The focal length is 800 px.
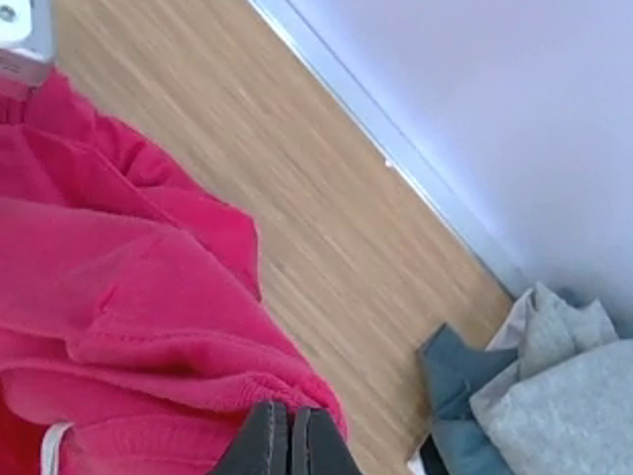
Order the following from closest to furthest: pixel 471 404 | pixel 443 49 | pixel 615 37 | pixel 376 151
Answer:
pixel 615 37, pixel 471 404, pixel 443 49, pixel 376 151

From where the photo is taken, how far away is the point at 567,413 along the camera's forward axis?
0.503 m

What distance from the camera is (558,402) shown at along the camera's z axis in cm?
50.6

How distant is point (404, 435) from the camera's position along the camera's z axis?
23.16 inches

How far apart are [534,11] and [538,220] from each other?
0.595 ft

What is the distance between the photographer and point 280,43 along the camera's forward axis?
0.613 m

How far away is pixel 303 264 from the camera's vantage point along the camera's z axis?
0.581 m

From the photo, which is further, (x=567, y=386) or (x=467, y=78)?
(x=467, y=78)

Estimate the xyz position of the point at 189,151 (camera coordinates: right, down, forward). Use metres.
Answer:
(-0.088, -0.059, 0.560)

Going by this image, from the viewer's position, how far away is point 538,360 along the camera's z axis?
550mm

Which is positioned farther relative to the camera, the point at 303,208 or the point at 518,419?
the point at 303,208

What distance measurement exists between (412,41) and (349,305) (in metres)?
0.194

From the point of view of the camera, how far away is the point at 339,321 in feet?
1.917

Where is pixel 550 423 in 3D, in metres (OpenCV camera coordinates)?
(0.149, 0.118, 0.497)

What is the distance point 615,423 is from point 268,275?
25.3cm

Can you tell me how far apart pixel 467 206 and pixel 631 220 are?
136mm

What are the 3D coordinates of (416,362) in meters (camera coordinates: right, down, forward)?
(0.077, 0.096, 0.607)

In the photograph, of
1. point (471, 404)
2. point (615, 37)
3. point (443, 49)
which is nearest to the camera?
point (615, 37)

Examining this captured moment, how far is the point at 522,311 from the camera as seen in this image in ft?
2.112

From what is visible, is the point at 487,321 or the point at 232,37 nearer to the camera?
the point at 232,37

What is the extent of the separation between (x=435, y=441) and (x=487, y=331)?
0.136 metres

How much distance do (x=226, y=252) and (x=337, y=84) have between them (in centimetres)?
19.1

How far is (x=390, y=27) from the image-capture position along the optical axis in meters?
0.588
